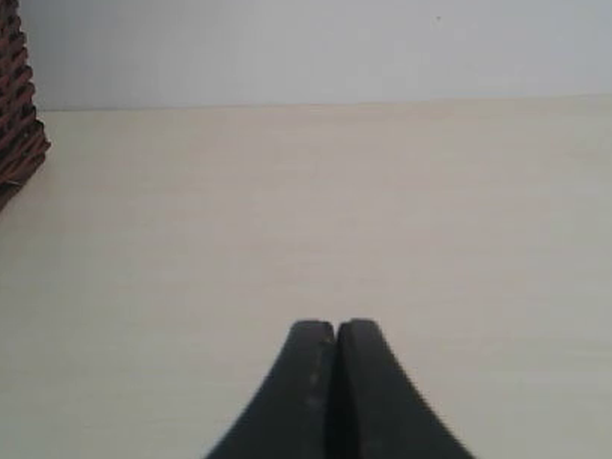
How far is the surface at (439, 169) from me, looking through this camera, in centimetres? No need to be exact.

Approx. 56cm

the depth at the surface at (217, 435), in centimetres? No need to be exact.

Approx. 36cm

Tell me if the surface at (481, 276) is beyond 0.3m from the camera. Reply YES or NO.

YES

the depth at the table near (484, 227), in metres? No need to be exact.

Approx. 0.49m

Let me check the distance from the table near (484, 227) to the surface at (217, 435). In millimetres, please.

Approx. 231mm

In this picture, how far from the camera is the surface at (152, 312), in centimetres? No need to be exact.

Approx. 43cm

